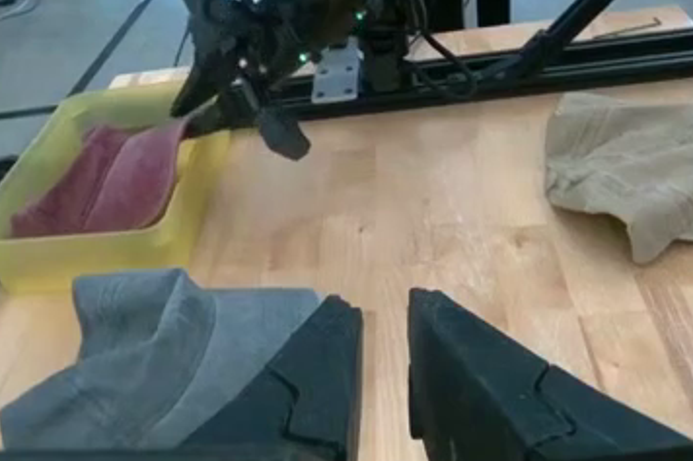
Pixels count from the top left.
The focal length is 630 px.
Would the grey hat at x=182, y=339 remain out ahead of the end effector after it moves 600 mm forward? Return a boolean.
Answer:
false
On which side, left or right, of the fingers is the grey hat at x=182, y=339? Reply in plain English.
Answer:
That's left.
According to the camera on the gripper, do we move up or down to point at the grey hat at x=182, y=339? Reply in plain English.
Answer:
Nudge it down.
